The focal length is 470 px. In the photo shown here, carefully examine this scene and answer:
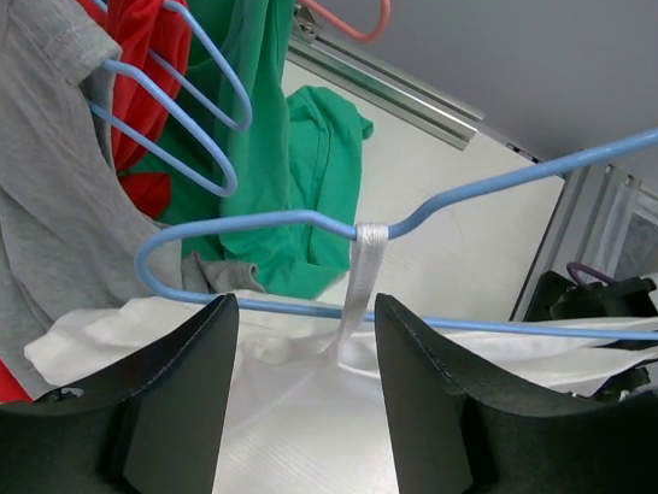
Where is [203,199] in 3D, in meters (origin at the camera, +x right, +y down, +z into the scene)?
(-0.132, -0.050, 0.490)

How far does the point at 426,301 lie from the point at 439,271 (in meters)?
0.04

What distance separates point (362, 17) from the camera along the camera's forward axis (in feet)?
2.13

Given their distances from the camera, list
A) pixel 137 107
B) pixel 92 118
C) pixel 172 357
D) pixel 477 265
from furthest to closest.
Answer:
pixel 477 265
pixel 137 107
pixel 92 118
pixel 172 357

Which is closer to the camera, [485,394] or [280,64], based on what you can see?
[485,394]

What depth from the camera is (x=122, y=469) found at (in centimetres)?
6.0

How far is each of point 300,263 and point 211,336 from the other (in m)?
0.34

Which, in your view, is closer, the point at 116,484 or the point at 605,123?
the point at 116,484

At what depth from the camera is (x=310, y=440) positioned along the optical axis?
435mm

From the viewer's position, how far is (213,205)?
19.15 inches

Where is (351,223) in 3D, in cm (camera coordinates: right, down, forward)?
(2.5, -2.6, 53.6)

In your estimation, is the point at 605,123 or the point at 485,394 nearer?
the point at 485,394

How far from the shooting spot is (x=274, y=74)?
281mm

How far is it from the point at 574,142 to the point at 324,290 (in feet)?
1.36

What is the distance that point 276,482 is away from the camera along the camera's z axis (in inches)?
16.32

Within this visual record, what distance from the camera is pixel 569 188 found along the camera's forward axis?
2.062 ft

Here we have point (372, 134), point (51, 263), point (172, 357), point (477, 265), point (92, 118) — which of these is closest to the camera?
point (172, 357)

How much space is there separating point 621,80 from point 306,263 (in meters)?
0.43

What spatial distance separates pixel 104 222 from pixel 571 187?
1.861 ft

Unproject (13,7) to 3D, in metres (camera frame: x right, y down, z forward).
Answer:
(-0.108, -0.082, 0.157)

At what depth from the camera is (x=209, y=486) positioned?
4.37 inches

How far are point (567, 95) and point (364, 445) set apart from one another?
48.9 cm

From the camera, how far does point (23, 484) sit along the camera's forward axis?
0.147 ft
